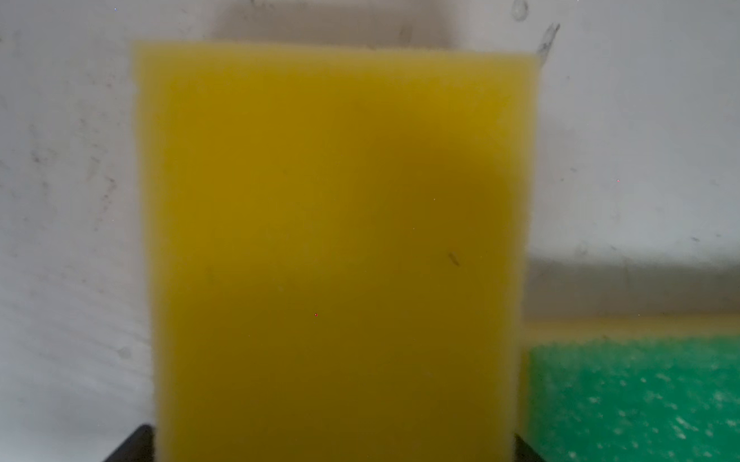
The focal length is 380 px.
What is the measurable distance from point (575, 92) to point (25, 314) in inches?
5.79

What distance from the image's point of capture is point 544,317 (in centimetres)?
11.0

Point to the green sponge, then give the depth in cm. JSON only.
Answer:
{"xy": [694, 445], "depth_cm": 9.9}

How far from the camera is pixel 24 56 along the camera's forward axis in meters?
0.08

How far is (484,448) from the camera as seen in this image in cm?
7.7

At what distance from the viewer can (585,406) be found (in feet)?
0.31

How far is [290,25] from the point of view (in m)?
0.09

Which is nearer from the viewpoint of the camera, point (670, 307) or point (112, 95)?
point (112, 95)

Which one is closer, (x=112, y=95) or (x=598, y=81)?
(x=112, y=95)

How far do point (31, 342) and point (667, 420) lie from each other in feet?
0.51

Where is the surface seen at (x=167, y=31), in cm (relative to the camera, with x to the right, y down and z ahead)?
(-4.7, -4.3, 8.2)

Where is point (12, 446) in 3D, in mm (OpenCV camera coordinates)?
(-94, 53, 89)

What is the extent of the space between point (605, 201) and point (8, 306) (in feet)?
0.50

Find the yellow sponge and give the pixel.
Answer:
(331, 276)

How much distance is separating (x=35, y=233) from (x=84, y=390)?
40mm

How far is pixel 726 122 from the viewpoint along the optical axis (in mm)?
109

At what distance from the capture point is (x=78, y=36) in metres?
0.08

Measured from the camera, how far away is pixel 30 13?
0.08 m
